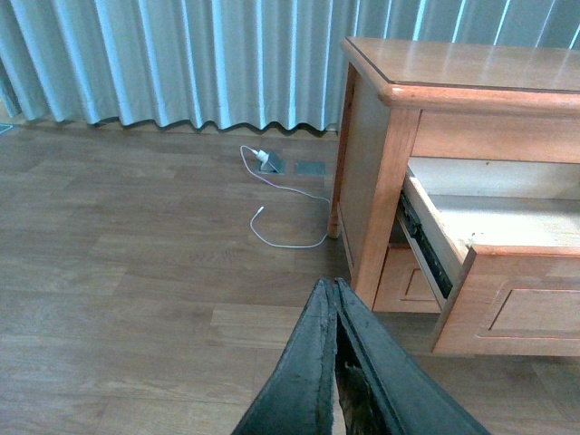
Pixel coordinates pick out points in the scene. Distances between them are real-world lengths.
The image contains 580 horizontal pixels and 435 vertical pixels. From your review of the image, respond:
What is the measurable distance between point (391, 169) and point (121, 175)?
1.099m

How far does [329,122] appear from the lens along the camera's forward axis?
1649 mm

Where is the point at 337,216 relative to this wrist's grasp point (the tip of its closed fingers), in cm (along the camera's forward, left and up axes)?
(87.5, -11.8, 3.6)

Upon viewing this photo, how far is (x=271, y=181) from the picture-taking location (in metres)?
1.289

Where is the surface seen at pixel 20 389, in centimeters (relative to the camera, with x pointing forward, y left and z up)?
(62.9, 47.3, -29.2)

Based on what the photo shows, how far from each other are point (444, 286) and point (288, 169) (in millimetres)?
1049

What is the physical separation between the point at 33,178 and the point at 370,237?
49.37 inches

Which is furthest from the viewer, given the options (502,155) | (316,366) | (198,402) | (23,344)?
(23,344)

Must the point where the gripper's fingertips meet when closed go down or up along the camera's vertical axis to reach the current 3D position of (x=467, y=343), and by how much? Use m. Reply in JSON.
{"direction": "down", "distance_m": 0.108}

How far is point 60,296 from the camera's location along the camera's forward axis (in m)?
0.812

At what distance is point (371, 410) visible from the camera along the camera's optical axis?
68mm

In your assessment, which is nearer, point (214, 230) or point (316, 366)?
point (316, 366)

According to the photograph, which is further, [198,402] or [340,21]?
[340,21]

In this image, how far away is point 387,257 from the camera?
571mm

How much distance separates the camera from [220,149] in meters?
1.509

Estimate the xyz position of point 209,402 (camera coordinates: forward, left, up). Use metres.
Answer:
(0.619, 0.138, -0.310)

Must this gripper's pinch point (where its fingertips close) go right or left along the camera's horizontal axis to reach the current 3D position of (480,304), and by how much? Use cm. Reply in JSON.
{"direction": "right", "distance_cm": 17.2}

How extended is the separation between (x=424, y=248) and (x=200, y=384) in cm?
46.6

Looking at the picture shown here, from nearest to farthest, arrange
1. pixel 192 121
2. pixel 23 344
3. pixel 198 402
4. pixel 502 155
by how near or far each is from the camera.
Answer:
pixel 502 155 < pixel 198 402 < pixel 23 344 < pixel 192 121

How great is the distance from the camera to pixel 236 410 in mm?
610

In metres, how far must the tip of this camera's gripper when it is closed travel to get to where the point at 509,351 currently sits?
0.379

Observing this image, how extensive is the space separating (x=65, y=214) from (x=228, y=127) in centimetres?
81.9

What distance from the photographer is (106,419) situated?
1.937ft

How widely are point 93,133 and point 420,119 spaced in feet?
5.187

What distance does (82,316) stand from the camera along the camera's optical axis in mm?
768

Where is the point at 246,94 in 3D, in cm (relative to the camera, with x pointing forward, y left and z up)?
(158.8, 19.3, 56.4)
